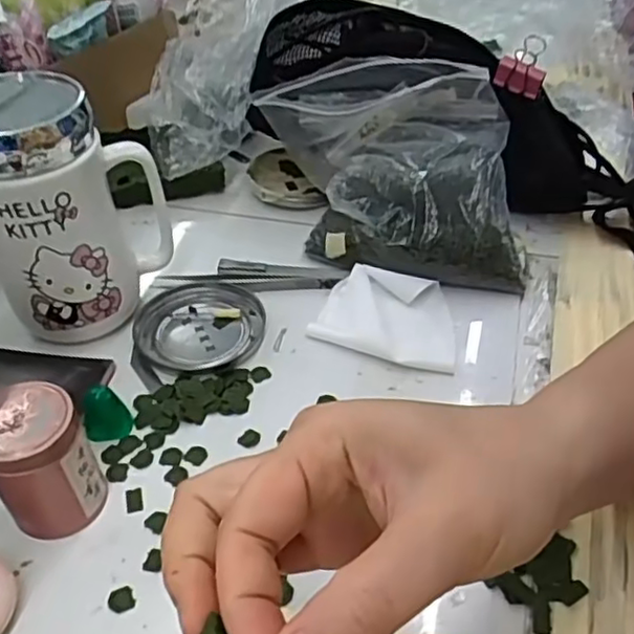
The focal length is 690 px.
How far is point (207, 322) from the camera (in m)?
0.425
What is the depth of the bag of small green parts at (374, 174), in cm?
45.9
